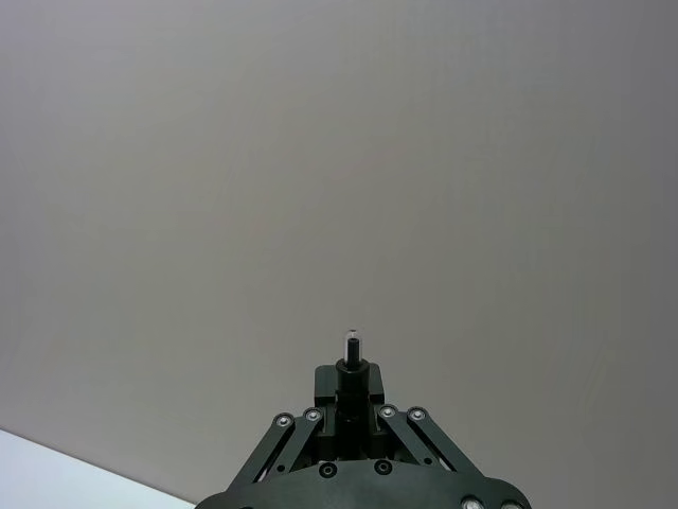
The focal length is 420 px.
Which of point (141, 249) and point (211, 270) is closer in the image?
point (211, 270)

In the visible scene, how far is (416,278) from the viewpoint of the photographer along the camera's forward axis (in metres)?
0.310

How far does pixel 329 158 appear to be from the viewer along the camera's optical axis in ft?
1.052

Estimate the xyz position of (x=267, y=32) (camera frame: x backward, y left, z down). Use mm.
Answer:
(-324, 54, -174)

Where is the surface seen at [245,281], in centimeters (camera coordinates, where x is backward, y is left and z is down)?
(-37.6, 8.3, 2.4)

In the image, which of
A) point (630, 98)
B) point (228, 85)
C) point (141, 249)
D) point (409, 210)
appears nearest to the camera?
point (630, 98)

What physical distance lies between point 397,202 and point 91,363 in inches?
16.56

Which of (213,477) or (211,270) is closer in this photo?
(211,270)

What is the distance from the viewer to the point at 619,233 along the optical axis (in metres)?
0.251

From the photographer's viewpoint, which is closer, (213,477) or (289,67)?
(289,67)

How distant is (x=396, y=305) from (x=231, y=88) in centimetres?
22.4

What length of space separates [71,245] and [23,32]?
22.9 centimetres

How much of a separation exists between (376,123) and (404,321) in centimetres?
14.9

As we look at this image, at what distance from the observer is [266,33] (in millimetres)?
324

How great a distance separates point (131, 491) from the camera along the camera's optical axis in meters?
0.457

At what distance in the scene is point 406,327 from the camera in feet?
1.051

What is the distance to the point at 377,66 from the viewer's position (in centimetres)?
29.3

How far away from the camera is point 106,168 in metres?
0.423

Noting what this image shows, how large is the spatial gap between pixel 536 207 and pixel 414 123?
3.88 inches

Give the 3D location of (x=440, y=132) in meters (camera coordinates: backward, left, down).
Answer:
(-0.284, -0.070, -0.084)

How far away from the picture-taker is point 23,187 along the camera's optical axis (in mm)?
487

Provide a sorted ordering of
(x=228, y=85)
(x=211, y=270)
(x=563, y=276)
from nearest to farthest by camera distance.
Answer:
(x=563, y=276)
(x=228, y=85)
(x=211, y=270)

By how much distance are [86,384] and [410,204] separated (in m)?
0.457
